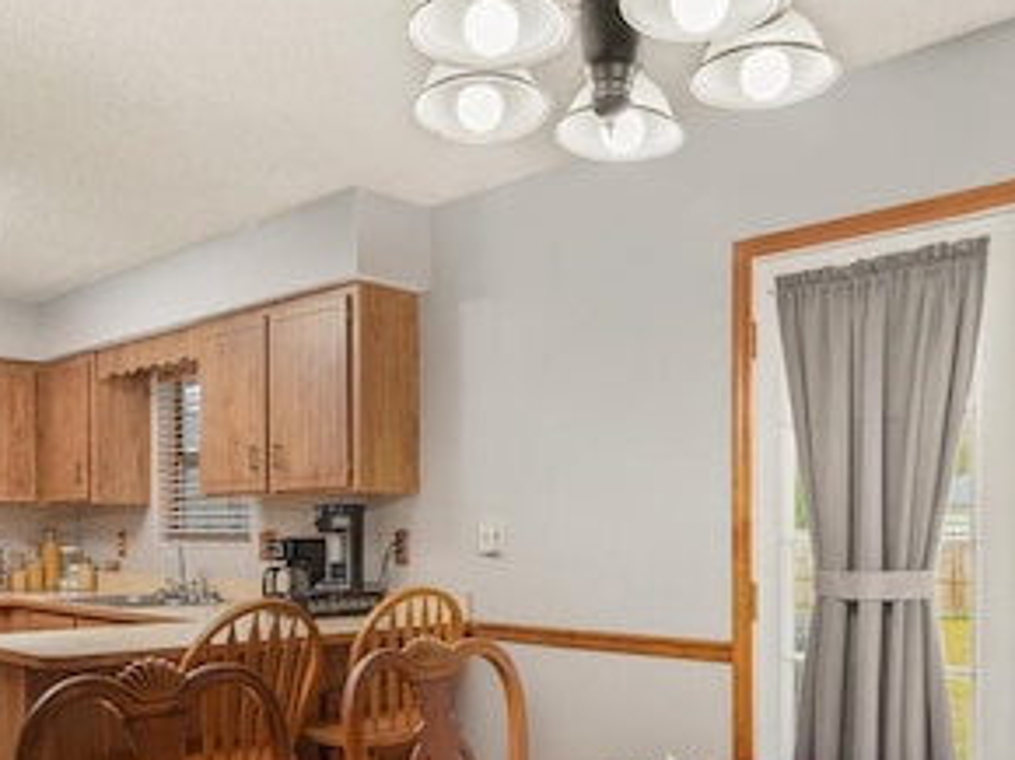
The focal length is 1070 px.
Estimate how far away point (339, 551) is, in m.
4.406
